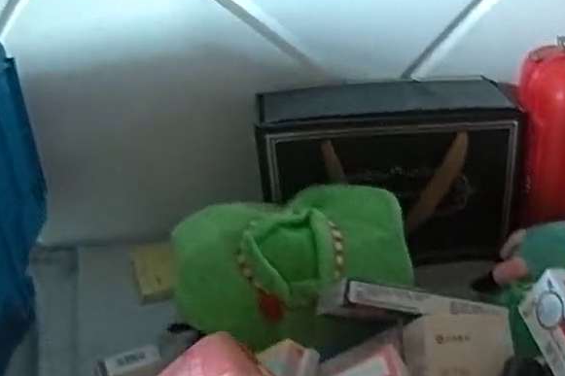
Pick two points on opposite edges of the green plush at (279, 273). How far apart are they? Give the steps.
Real size ≈ 21.3 cm
Endpoints: (175, 292), (408, 250)
Size in the image = sqrt((408 - 175)^2 + (292 - 250)^2) = 237 px
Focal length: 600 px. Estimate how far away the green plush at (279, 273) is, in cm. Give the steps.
Depth = focal length * real size / size in the image = 600 * 21.3 / 237 = 53.9 cm
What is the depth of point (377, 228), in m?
0.536
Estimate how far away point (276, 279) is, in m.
0.522
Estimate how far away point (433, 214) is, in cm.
61.1
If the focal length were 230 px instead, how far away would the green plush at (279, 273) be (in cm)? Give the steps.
Depth = focal length * real size / size in the image = 230 * 21.3 / 237 = 20.7 cm
